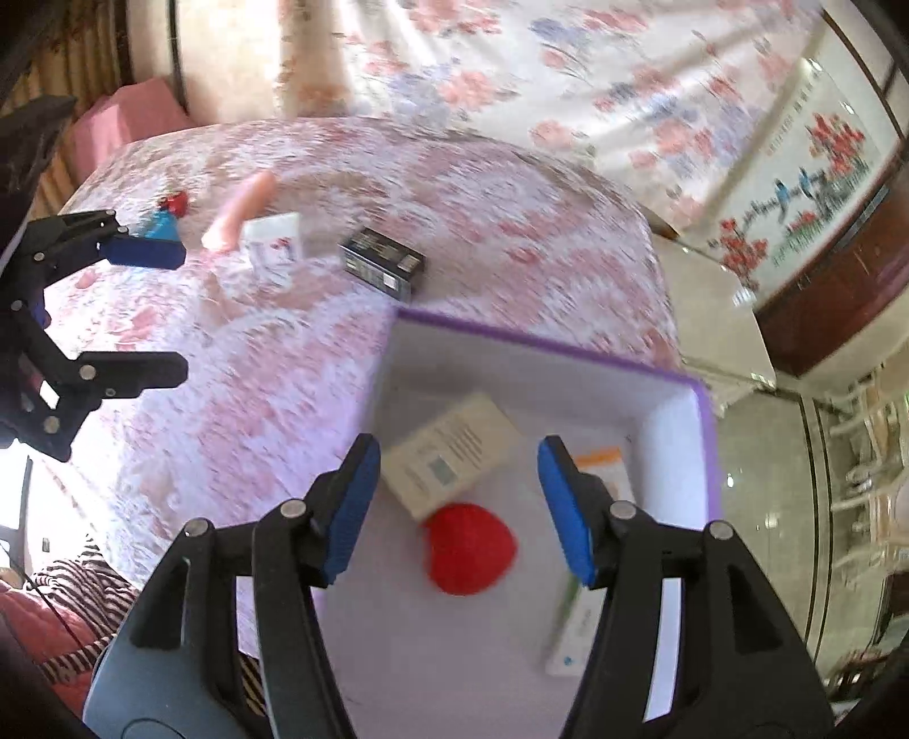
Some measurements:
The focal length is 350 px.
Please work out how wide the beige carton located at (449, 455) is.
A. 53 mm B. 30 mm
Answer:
A. 53 mm
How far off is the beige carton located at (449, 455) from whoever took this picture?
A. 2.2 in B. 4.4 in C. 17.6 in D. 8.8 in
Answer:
D. 8.8 in
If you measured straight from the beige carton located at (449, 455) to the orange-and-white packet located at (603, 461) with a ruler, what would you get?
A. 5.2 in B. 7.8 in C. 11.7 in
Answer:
A. 5.2 in
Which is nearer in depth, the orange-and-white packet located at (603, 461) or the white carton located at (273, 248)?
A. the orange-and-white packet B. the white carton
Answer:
A. the orange-and-white packet
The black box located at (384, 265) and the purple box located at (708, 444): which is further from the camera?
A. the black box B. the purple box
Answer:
A. the black box
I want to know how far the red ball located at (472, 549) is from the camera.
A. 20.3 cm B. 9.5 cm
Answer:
A. 20.3 cm
